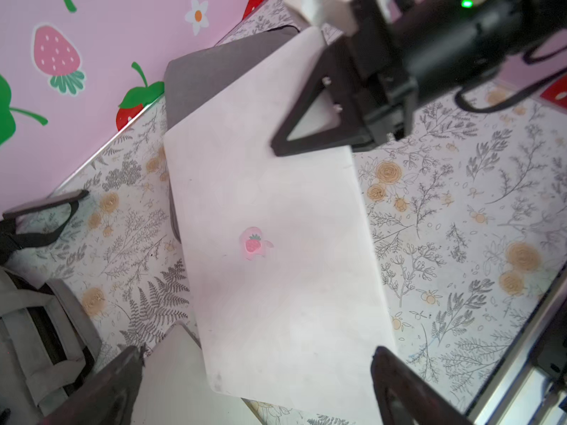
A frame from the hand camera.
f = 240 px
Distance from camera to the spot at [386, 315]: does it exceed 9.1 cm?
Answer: Yes.
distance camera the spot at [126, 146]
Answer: The depth is 47.0 cm.
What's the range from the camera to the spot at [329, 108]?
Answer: Maybe 17.5 cm.
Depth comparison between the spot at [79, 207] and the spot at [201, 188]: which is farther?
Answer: The spot at [79, 207] is further.
